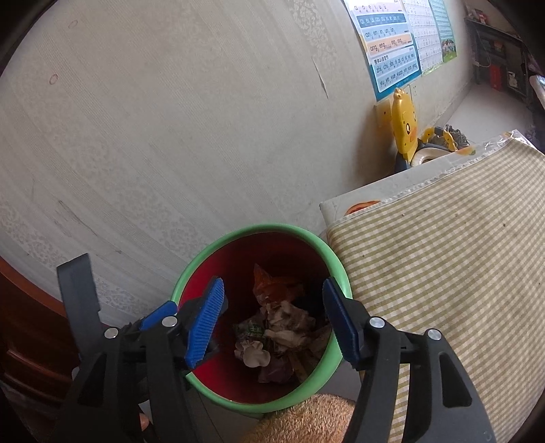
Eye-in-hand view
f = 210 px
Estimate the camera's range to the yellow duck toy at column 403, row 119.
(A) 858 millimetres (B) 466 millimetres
B
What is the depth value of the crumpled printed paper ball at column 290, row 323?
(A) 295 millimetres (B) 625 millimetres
A
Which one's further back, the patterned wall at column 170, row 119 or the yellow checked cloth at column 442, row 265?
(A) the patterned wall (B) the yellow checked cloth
A
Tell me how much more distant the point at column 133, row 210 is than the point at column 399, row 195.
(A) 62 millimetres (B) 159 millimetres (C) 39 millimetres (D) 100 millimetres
D
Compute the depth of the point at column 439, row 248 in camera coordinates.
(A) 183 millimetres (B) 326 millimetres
A
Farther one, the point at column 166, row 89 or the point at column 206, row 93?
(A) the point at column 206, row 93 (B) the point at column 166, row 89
A
